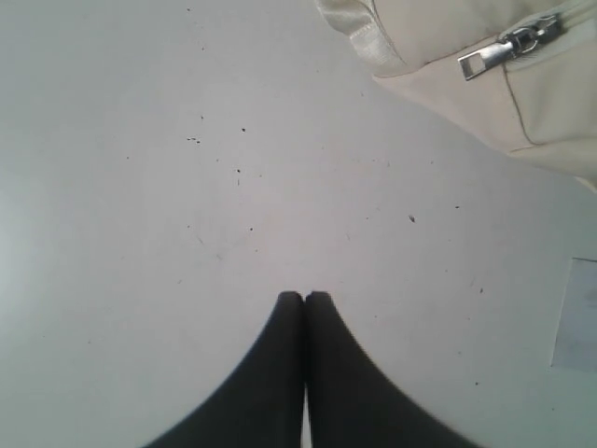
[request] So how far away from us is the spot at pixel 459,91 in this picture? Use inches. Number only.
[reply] 8.1
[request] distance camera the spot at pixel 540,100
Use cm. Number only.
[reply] 18.2
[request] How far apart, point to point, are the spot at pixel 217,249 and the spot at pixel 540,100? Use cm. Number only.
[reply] 21.3
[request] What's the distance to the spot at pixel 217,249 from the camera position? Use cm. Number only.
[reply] 31.5
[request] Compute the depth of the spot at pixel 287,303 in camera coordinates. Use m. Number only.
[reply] 0.108
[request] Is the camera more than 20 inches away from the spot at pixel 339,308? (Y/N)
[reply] N.
